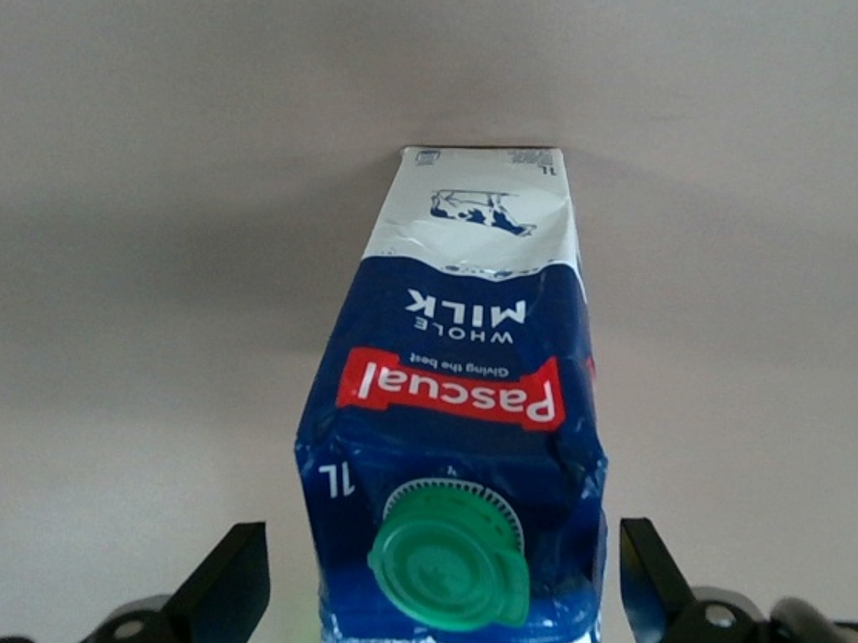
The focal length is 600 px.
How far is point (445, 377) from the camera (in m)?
0.144
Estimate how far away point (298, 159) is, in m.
0.283
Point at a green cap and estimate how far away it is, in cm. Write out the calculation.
Pixel: (451, 565)
Endpoints: (368, 555), (523, 555)
Span in the image = 523 - 368 = 155 px
True span ≈ 3.2 cm
Depth = focal length · true span / span in the image = 600 · 3.2 / 155 = 12.4 cm
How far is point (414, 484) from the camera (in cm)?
12.4
